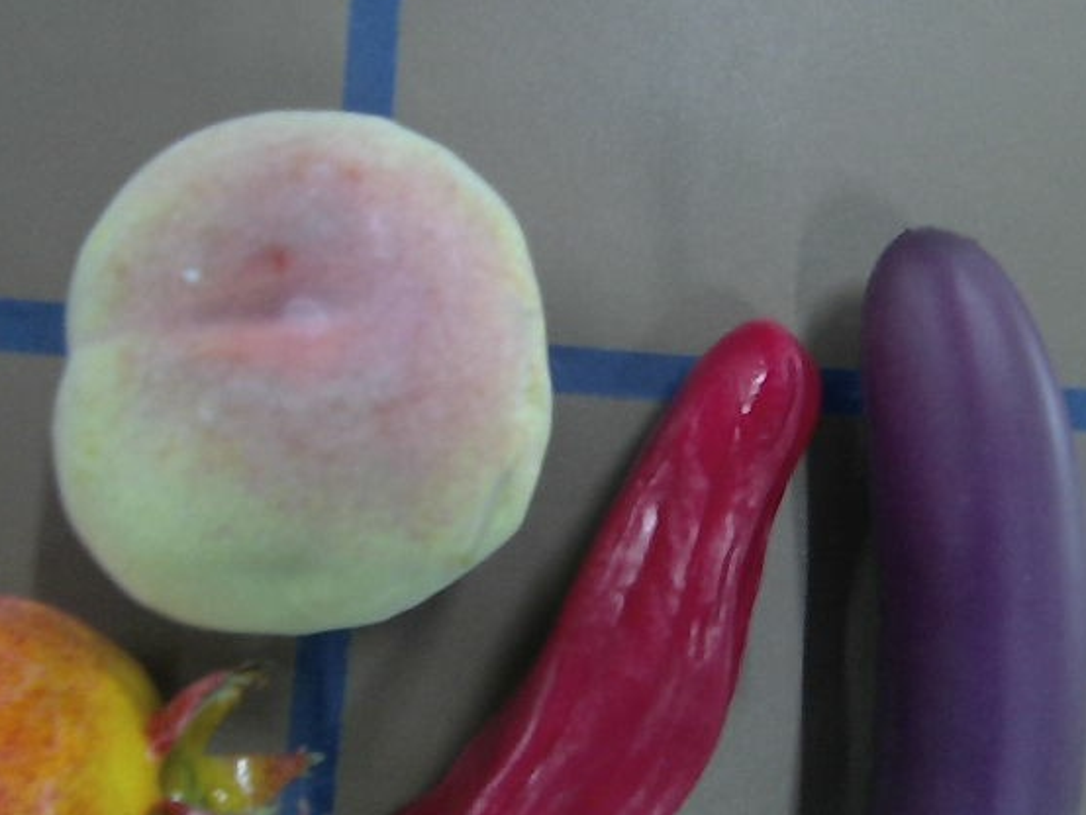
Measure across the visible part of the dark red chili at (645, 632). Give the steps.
Actual size ~ 3.4 cm
Endpoints: (575, 584), (732, 691)
Apparent size = sqrt((732 - 575)**2 + (691 - 584)**2) = 190 px
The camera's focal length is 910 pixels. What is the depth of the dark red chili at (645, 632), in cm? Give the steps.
Depth = focal length * actual size / apparent size = 910 * 3.4 / 190 = 16.3 cm
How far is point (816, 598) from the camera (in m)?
0.198
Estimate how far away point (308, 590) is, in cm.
12.1
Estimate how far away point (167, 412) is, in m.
0.113
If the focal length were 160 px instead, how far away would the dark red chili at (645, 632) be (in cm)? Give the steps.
Depth = focal length * actual size / apparent size = 160 * 3.4 / 190 = 2.9 cm
